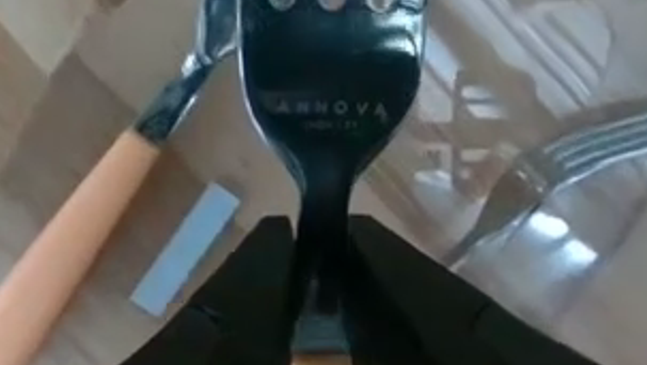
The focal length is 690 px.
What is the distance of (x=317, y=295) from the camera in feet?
0.329

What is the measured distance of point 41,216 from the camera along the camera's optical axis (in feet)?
0.602

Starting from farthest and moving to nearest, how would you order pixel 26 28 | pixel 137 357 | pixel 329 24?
pixel 26 28 → pixel 329 24 → pixel 137 357

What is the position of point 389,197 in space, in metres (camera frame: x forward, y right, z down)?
(0.184, 0.017, 0.004)

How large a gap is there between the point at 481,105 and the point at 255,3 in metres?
0.095

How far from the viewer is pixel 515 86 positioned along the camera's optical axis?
178 mm

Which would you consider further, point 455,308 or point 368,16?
point 368,16

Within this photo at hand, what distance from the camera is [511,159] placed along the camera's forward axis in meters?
0.181

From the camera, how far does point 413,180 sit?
0.600ft

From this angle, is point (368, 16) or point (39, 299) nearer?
point (368, 16)

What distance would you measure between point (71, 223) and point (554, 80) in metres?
0.128

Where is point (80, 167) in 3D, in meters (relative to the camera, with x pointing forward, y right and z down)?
(0.181, -0.066, -0.004)

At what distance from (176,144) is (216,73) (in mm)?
21

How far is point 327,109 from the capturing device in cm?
9.9

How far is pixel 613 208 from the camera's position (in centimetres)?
18.5

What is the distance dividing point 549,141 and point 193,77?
0.302ft

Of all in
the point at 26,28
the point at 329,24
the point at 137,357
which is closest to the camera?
the point at 137,357

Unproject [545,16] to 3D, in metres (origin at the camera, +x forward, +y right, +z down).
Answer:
(0.175, 0.055, -0.042)

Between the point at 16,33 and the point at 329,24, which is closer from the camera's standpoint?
the point at 329,24

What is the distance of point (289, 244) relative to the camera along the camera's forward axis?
9.4 centimetres

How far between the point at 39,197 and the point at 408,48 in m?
0.124

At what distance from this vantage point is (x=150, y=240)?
7.24 inches

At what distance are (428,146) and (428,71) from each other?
0.019m
